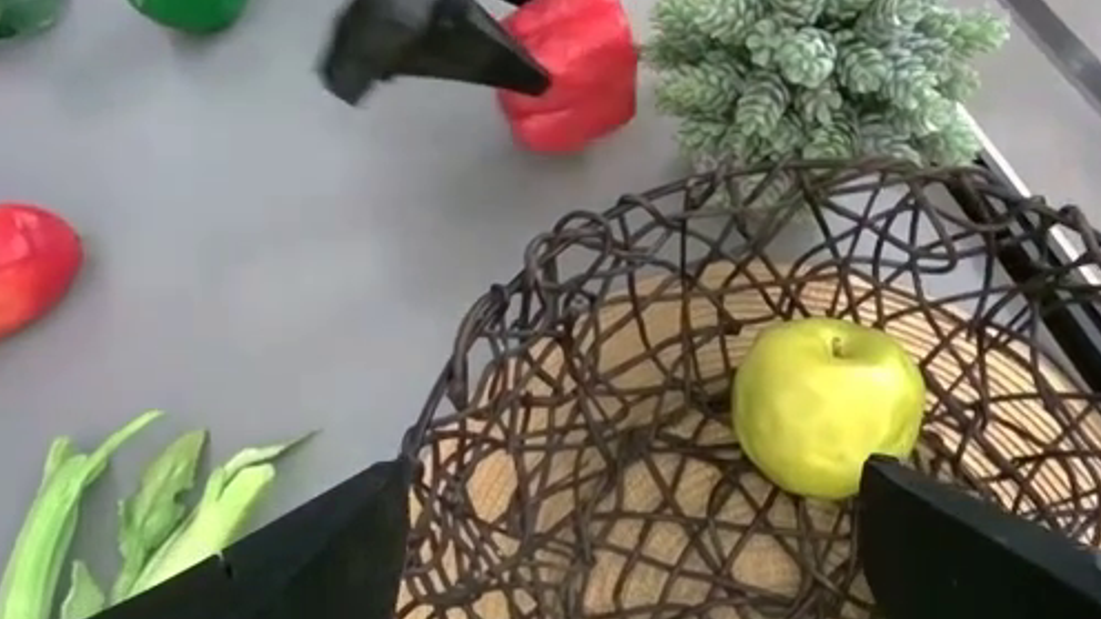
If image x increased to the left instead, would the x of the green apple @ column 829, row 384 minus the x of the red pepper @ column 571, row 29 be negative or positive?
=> negative
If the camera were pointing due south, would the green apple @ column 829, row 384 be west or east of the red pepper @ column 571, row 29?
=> west
